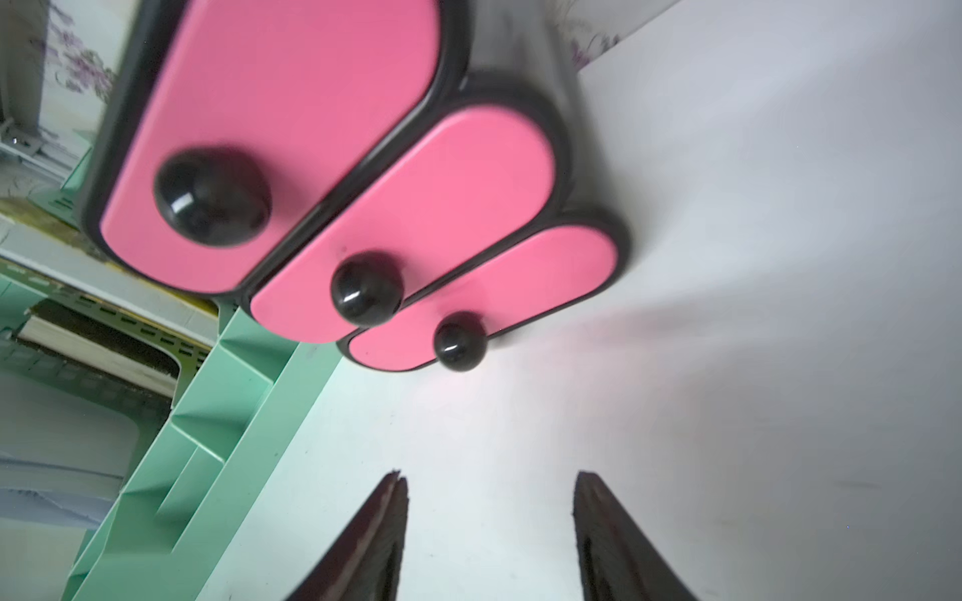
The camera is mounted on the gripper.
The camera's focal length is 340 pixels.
Q: tell me up or down in the wrist image to point at the knob seen at (x=212, y=193)
A: Up.
Q: I'd like the distance from the camera to the knob seen at (x=212, y=193).
A: Around 0.096 m.
Q: Which way should the end effector shift to line up with the knob seen at (x=212, y=193), left or right?
A: Left.
